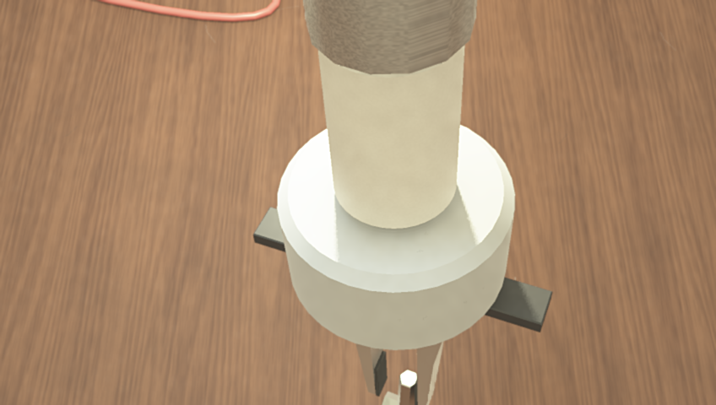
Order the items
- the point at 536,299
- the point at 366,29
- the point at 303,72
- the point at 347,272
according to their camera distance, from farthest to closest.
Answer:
the point at 303,72 → the point at 536,299 → the point at 347,272 → the point at 366,29

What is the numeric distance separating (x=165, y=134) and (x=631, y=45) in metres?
0.384

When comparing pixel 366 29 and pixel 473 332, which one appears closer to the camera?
pixel 366 29

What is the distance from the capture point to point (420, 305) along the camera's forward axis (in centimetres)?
26.3

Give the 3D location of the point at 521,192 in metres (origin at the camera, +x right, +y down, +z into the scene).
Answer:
(0.122, -0.007, 0.626)

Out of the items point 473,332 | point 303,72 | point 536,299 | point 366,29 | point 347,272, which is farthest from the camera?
point 303,72

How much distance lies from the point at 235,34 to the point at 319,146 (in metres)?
0.426

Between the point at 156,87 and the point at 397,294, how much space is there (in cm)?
45.8

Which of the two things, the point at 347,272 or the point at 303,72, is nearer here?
the point at 347,272

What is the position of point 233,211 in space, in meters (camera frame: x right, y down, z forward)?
(-0.091, 0.006, 0.614)

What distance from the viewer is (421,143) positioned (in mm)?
236

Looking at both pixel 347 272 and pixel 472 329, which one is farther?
pixel 472 329

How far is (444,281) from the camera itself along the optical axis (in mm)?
257

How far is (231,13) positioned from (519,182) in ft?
0.910

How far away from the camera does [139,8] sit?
0.698 metres

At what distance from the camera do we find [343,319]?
0.276 m

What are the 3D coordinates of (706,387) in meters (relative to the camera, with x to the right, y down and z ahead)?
(0.232, 0.123, 0.558)

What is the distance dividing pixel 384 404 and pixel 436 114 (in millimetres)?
208

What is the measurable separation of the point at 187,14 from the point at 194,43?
27 mm

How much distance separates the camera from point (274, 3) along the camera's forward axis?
69.9 cm

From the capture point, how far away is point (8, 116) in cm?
64.9

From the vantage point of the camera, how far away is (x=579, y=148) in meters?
0.645

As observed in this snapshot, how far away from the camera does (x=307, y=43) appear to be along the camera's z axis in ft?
2.257
